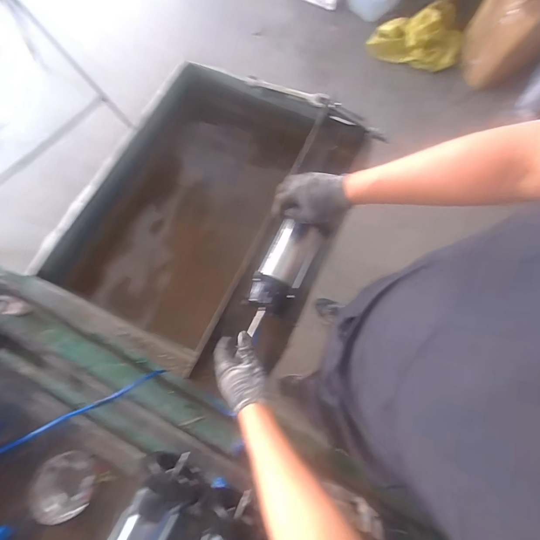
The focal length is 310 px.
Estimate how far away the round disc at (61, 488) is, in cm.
58.6
